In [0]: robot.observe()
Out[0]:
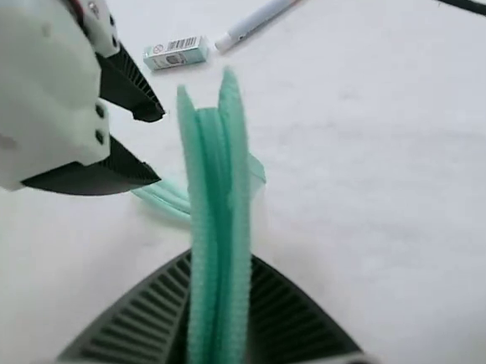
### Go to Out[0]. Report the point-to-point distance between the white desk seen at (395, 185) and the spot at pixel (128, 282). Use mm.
187 millimetres

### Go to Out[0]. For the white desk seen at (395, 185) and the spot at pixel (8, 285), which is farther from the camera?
the spot at pixel (8, 285)

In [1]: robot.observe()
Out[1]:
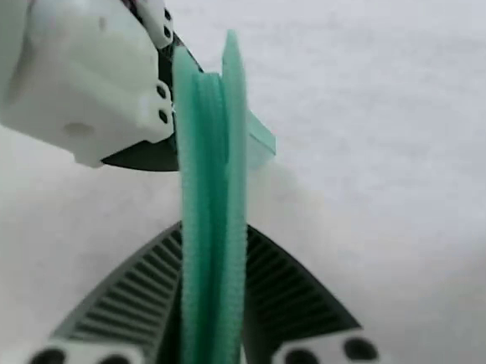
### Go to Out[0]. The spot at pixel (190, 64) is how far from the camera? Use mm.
333 millimetres

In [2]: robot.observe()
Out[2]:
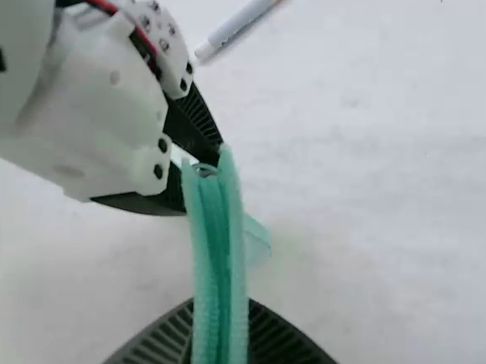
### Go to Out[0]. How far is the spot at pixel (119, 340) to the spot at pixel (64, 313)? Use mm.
227 millimetres

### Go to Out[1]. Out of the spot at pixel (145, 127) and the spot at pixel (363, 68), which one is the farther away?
the spot at pixel (363, 68)

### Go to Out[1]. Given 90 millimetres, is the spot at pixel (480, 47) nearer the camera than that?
no

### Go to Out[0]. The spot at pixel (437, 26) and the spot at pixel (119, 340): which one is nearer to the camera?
the spot at pixel (119, 340)

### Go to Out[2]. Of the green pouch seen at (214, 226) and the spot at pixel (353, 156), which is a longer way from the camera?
the spot at pixel (353, 156)

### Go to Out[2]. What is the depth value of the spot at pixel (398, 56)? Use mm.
182 millimetres

